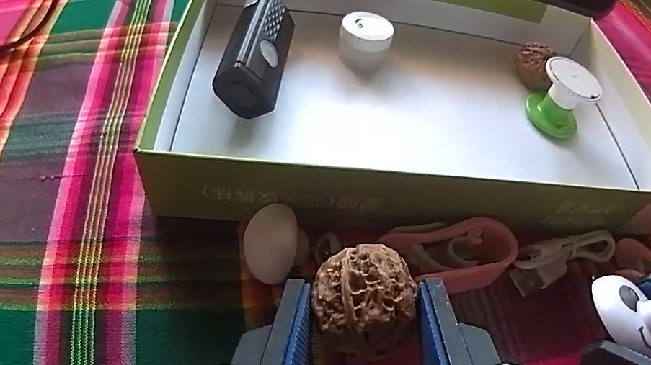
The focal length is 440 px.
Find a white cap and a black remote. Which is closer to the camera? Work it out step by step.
White cap: at (367, 39), depth ~ 20.7 cm
Black remote: at (255, 53), depth ~ 17.4 cm
Compare the depths: 17.4 < 20.7
Answer: black remote
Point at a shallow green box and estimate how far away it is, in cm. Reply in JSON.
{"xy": [399, 194], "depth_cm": 14.6}
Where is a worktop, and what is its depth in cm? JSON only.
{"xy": [3, 251], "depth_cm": 12.6}
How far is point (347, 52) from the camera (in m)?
0.21
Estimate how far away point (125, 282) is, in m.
0.13
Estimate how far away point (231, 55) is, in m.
0.17
